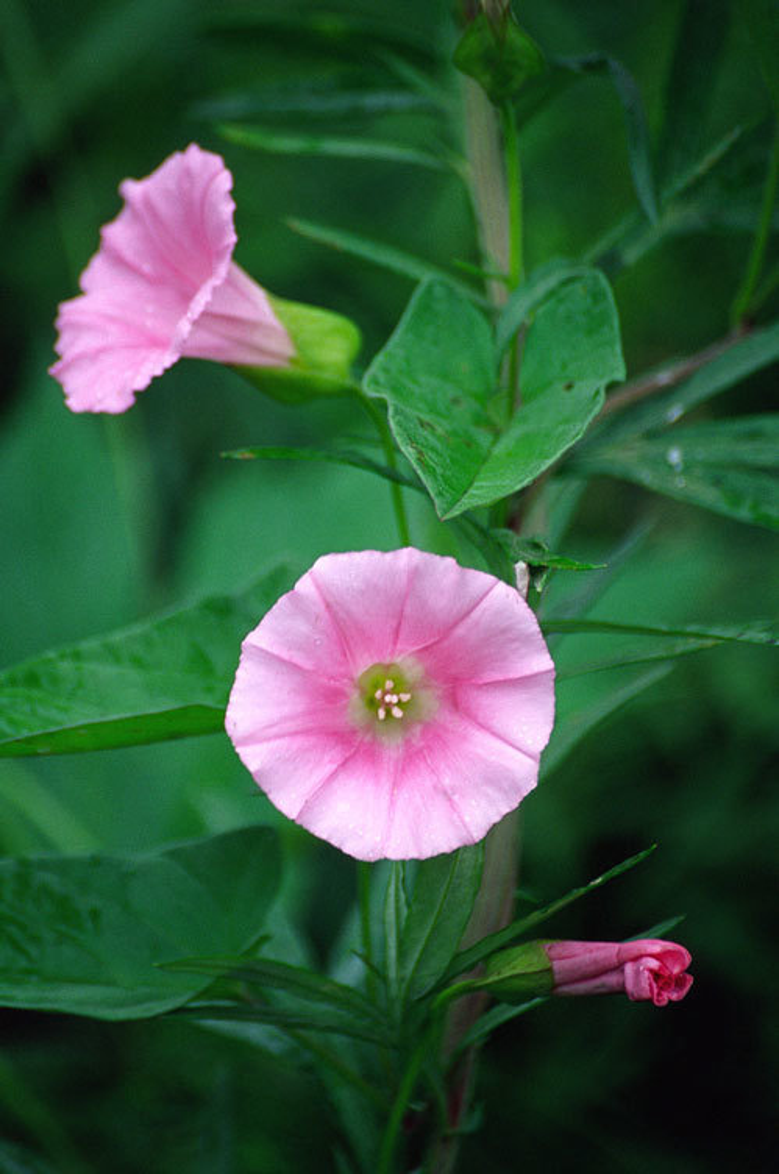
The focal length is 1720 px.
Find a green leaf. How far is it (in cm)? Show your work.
Pixel: (464, 389)
Edges: (395, 436), (617, 327)
Span in pixels = sqrt((617 - 395)^2 + (436 - 327)^2) = 247 px
True span: about 3.8 cm
Distance = focal length * true span / span in pixels = 1720 * 3.8 / 247 = 26.5 cm
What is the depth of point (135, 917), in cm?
29.4
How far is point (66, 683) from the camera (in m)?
0.28
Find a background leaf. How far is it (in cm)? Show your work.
Pixel: (330, 147)
Edges: (219, 131), (445, 161)
Span in pixels = sqrt((445 - 219)^2 + (161 - 131)^2) = 228 px
True span: about 4.5 cm
Distance = focal length * true span / span in pixels = 1720 * 4.5 / 228 = 33.9 cm
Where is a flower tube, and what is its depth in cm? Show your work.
Pixel: (587, 970)
Edges: (450, 989), (687, 967)
Span in pixels = sqrt((687 - 450)^2 + (989 - 967)^2) = 238 px
True span: about 3.6 cm
Distance = focal length * true span / span in pixels = 1720 * 3.6 / 238 = 26.0 cm
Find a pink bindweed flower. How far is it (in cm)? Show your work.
Pixel: (395, 701)
Edges: (227, 714), (551, 692)
Span in pixels = sqrt((551 - 227)^2 + (714 - 692)^2) = 325 px
True span: about 4.9 cm
Distance = focal length * true span / span in pixels = 1720 * 4.9 / 325 = 25.9 cm
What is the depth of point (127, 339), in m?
0.31
